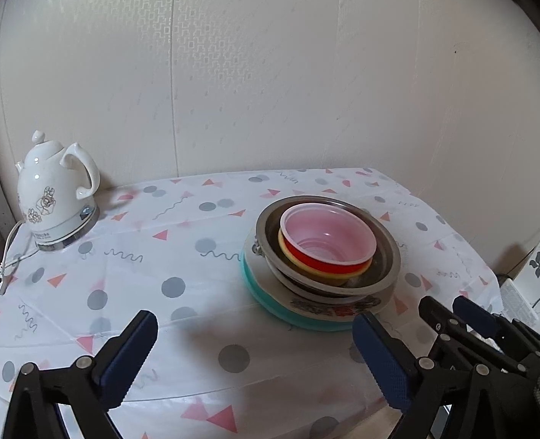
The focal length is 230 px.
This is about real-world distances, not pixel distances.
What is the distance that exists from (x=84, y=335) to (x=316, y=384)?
259mm

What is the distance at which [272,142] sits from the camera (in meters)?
0.563

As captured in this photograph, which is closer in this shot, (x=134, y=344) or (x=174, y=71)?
(x=134, y=344)

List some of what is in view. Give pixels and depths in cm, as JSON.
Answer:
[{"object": "teal plate", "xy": [275, 309], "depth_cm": 23.7}, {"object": "white kettle", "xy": [55, 194], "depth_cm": 24.7}, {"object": "table", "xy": [179, 282], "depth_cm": 26.7}, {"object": "patterned plate", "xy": [332, 308], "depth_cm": 22.7}, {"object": "steel bowl", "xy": [382, 263], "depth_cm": 25.4}]

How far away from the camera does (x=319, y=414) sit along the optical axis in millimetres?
155

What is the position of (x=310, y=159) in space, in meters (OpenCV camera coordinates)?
(0.115, -0.170, 0.638)

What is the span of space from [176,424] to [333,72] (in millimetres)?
725

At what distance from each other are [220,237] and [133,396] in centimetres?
25.0

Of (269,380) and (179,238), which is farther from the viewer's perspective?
(179,238)

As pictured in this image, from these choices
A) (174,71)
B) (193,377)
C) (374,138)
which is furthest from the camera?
(374,138)

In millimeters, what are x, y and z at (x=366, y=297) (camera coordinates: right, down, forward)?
(112, 86, 243)

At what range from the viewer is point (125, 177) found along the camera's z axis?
0.445m

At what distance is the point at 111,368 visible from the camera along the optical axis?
0.053 m

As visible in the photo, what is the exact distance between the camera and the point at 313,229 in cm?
30.9

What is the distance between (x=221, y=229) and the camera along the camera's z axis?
0.362 m

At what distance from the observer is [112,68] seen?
1.005 feet

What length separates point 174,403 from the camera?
14.8 centimetres

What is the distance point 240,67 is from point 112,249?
0.433 m
